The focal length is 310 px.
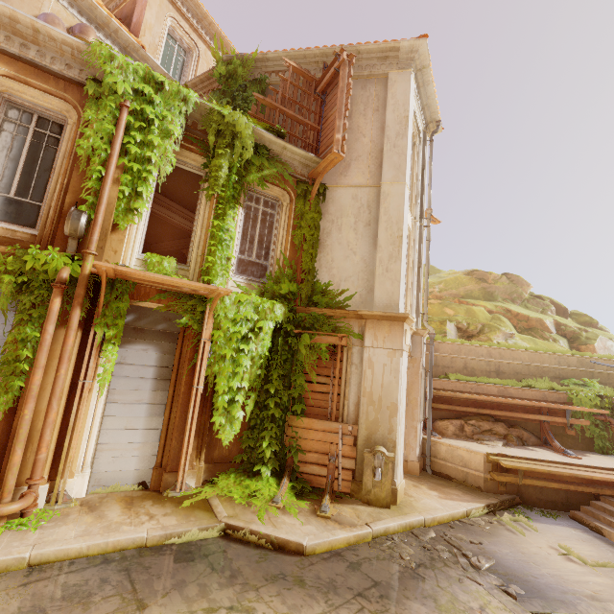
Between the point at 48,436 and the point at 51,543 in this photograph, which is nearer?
the point at 51,543

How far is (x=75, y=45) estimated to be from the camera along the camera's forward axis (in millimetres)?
6273

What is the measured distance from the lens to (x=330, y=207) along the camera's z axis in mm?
9250

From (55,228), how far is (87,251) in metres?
1.08

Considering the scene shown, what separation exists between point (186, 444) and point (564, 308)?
29.1 metres

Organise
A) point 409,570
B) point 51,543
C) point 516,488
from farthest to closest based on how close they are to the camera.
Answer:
point 516,488 > point 409,570 > point 51,543

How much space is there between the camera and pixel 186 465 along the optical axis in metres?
6.71

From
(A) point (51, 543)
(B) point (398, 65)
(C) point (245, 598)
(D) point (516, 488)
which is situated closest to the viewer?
(C) point (245, 598)

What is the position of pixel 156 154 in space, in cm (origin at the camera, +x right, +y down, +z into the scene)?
(-342, -346, 698)

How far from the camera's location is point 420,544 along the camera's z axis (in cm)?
595

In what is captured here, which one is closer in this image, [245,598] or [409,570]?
[245,598]

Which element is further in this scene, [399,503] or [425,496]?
[425,496]

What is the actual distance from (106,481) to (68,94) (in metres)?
8.22

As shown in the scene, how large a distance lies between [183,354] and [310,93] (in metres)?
8.71

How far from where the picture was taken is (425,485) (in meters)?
8.63

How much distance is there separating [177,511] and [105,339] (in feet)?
12.0

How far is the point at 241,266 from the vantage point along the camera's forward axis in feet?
47.4

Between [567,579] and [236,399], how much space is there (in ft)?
22.9

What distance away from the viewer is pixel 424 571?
16.9ft

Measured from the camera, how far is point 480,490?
340 inches

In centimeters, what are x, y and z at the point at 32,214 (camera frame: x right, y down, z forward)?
(-574, -193, 641)

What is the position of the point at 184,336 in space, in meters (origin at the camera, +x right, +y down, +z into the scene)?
(-2.93, 0.70, 7.35)

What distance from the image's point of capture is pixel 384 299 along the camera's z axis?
8.29m
